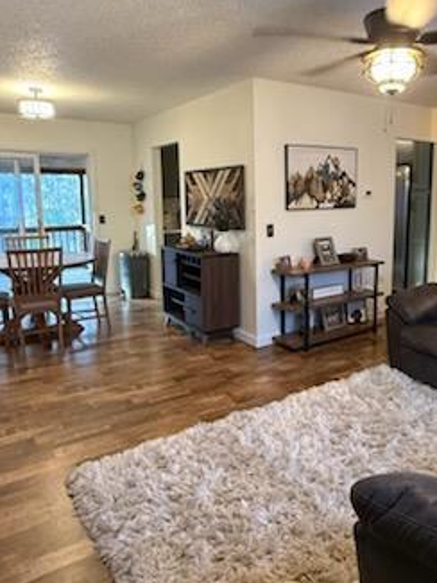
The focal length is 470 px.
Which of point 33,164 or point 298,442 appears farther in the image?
point 33,164

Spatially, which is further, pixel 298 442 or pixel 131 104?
pixel 131 104

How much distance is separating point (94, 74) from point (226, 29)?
1.62 meters

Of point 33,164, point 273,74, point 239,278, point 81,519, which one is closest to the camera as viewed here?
point 81,519

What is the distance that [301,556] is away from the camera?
1.90 m

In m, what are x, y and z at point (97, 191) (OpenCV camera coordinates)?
(-1.63, -1.42, 6.75)

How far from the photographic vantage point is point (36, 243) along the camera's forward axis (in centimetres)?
642

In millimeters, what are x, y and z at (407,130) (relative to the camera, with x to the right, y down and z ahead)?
(2204, -1882, 5198)

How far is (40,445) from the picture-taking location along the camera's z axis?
2.93 m

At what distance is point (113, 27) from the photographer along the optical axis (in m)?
2.95

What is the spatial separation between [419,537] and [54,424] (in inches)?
102

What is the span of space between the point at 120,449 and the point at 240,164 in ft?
8.92

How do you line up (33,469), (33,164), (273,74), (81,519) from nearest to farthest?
(81,519)
(33,469)
(273,74)
(33,164)

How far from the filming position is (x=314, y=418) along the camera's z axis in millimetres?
2970

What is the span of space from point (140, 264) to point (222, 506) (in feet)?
15.7

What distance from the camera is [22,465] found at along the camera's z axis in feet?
9.01

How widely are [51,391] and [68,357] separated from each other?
78 centimetres

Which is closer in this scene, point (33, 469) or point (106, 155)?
point (33, 469)

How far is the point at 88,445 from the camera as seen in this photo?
2.90 metres

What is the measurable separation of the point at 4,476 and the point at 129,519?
33.5 inches

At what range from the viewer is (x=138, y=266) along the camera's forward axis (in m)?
6.68

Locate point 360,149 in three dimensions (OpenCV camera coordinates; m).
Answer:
(1.53, -1.52, 4.85)

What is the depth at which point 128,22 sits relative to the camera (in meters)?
2.86
